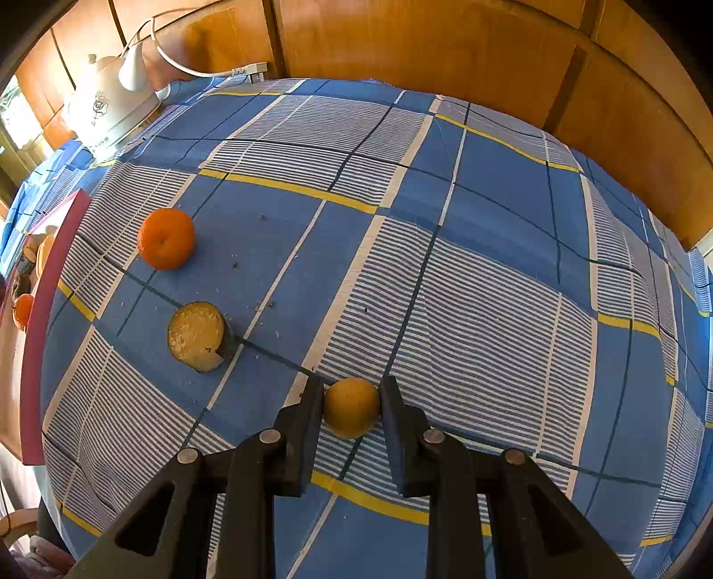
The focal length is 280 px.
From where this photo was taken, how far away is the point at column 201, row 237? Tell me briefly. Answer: Depth: 17.0 cm.
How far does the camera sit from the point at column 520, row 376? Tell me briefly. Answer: Estimated at 12.8 cm.
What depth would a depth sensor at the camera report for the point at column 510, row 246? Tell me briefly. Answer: Depth: 15.9 cm.
